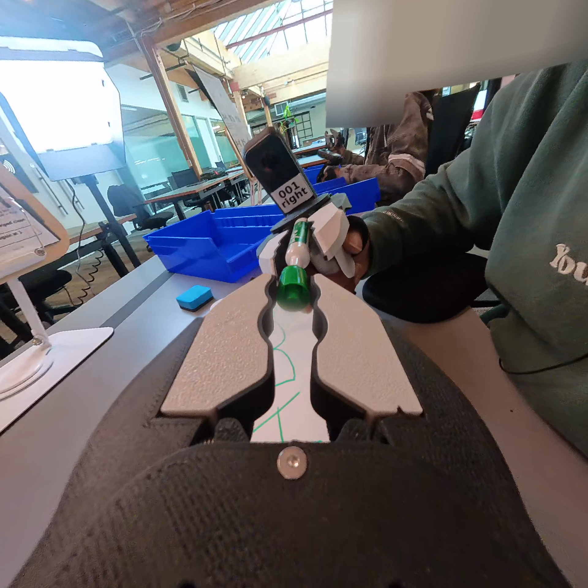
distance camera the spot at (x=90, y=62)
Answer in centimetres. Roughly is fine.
50cm from the camera.

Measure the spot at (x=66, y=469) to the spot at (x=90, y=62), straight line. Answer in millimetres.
~718mm

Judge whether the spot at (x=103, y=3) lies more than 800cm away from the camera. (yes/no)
No

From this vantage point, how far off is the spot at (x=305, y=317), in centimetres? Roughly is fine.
It's roughly 35cm from the lens.

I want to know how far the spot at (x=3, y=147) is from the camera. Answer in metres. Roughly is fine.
Estimated at 3.70m.

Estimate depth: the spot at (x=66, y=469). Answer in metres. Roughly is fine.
0.23m, roughly.

